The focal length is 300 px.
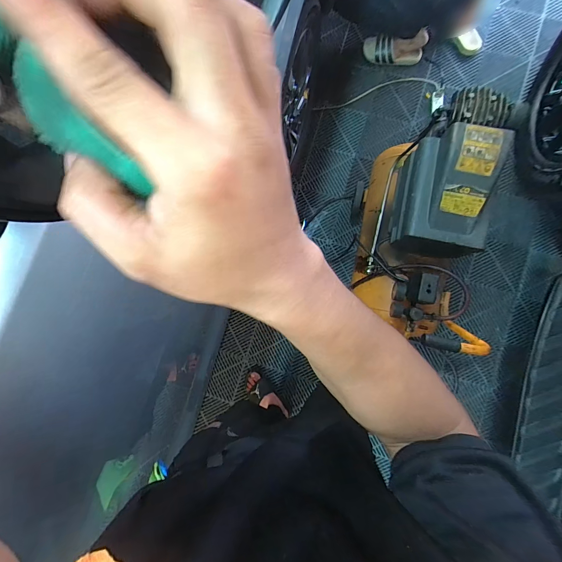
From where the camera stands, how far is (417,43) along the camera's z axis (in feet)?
3.89

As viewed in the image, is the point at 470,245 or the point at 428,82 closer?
the point at 470,245

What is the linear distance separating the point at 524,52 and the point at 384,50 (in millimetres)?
598

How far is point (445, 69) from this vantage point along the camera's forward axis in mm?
1270

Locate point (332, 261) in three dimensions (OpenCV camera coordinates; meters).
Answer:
(0.217, -0.082, 1.285)

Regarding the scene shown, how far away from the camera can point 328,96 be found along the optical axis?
4.201 ft

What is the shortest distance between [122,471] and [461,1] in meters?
1.70

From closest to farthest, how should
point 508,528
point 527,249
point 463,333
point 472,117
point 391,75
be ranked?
point 508,528 → point 472,117 → point 463,333 → point 527,249 → point 391,75

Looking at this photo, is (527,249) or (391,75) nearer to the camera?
(527,249)

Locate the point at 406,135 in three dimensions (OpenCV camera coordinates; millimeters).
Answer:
(516, -596, 1246)

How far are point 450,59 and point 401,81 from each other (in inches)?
9.30

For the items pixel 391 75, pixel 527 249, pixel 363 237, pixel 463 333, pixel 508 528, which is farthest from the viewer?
pixel 391 75

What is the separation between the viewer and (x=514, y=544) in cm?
18.6

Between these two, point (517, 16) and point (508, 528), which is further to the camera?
point (517, 16)

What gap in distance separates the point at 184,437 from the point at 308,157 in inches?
44.38

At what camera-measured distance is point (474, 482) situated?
0.21 meters

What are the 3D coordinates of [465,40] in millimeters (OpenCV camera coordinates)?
(761, -993, 1255)

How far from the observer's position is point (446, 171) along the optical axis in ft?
2.22

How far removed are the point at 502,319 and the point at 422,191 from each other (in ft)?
2.61

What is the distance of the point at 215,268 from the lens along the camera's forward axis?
0.14 m

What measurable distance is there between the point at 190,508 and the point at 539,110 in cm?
160.5

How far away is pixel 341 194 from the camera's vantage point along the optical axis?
127.5cm

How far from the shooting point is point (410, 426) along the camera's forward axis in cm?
23.8
